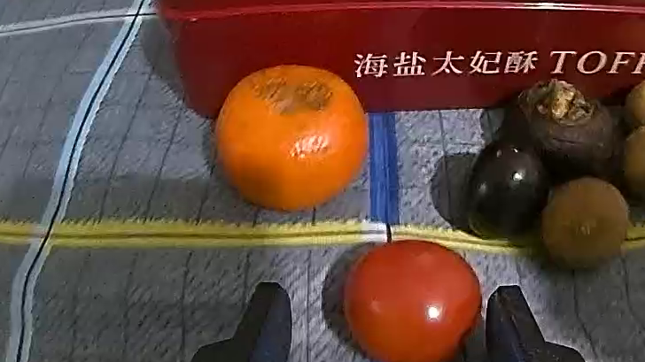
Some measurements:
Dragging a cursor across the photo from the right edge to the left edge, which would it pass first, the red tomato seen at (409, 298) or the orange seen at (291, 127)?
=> The red tomato
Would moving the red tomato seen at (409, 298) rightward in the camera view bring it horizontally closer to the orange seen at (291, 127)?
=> No
